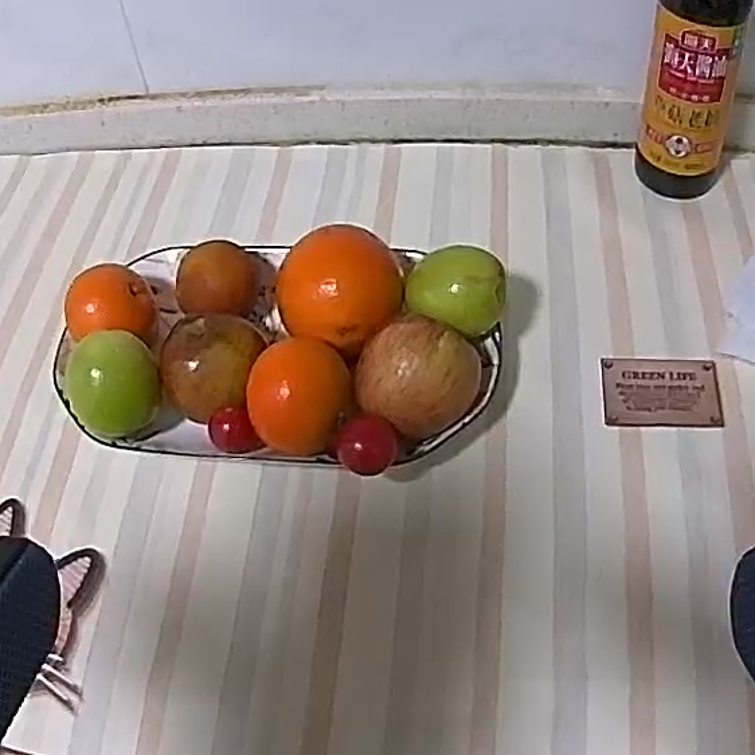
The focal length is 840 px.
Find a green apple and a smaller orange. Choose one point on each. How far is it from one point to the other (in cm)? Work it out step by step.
Green apple: at (456, 288), depth ~ 45.6 cm
Smaller orange: at (301, 395), depth ~ 42.2 cm
Difference in the image plane ~ 9.7 cm
Depth difference = 45.6 - 42.2 = 3.4 cm
Total distance = sqrt(difference in the image plane**2 + depth difference**2) = sqrt(9.7**2 + 3.4**2) = 10.3 cm
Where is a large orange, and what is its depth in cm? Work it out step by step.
Location: (341, 285)
Opposite edges: (290, 334), (382, 242)
Size in the image = sqrt((382 - 290)**2 + (334 - 242)**2) = 130 px
True size ~ 7.2 cm
Distance = focal length * true size / size in the image = 840 * 7.2 / 130 = 46.5 cm
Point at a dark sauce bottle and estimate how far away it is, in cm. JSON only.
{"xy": [695, 43], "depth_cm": 48.1}
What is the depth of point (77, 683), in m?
0.388
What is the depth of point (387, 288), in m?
0.462
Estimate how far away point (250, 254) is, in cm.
50.8
